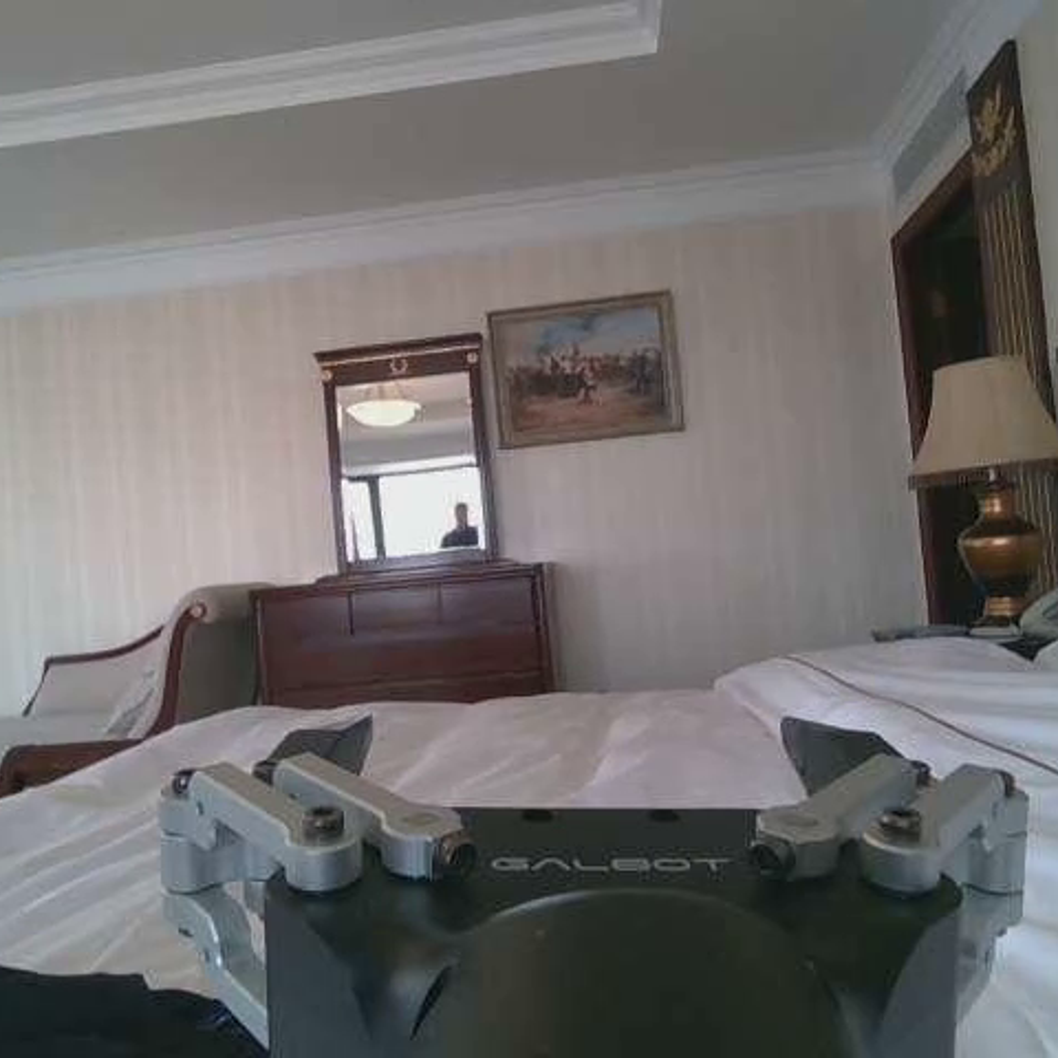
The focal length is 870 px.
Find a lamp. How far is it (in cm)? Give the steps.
Location: (986, 428)
Opposite edges: (948, 367), (1038, 563)
Size in pixels = √((1038 - 948)² + (563 - 367)²) = 216 px
Actual size ≈ 57.0 cm
Depth = focal length × actual size / size in pixels = 870 × 57.0 / 216 = 229.6 cm
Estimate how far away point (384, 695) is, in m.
3.257
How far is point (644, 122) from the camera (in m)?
3.178
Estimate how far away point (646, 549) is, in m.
3.657
